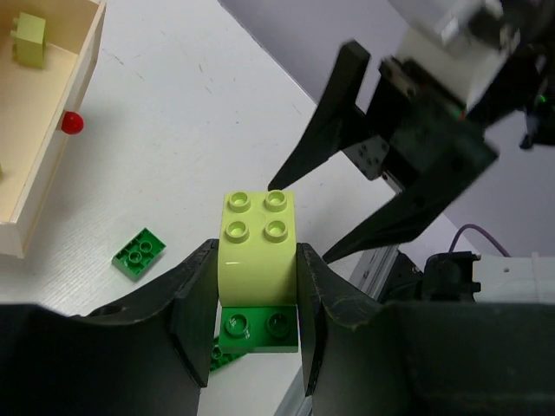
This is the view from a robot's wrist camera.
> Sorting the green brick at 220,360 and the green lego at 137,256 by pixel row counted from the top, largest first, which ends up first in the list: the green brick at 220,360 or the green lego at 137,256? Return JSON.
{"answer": "the green brick"}
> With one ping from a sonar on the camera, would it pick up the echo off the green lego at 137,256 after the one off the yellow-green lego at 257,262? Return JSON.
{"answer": "yes"}
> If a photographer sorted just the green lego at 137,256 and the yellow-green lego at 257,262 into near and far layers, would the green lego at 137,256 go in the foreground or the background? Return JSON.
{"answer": "the background"}
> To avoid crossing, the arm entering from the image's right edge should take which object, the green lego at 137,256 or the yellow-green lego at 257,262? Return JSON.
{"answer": "the yellow-green lego"}
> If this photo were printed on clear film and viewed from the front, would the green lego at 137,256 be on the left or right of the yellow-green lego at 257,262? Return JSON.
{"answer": "left"}
